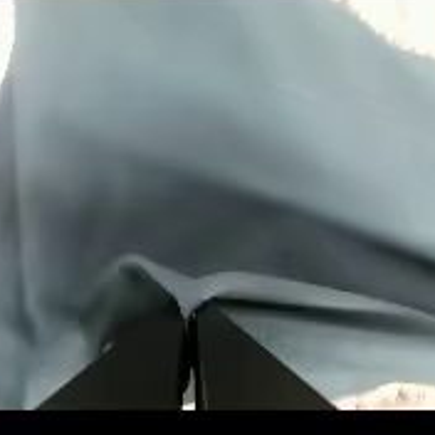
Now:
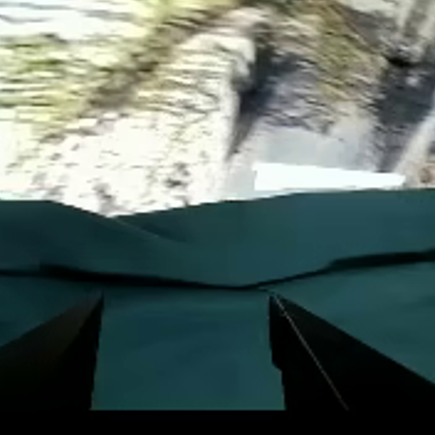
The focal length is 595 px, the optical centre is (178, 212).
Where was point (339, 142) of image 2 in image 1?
out of view
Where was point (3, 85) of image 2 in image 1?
out of view
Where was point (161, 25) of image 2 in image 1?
out of view
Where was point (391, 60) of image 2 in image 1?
out of view
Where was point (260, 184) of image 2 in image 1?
out of view
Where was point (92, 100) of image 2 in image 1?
out of view
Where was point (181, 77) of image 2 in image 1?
out of view
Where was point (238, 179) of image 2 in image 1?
out of view
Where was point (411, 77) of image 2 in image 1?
out of view
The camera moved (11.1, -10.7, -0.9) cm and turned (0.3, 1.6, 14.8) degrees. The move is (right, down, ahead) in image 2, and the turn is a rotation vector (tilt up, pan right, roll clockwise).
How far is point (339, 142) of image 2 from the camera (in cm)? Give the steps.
In image 1: out of view, so can't triangulate
Depth by eye ≈ 33.4 cm
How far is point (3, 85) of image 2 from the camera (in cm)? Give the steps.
In image 1: out of view, so can't triangulate
Depth by eye ≈ 24.9 cm
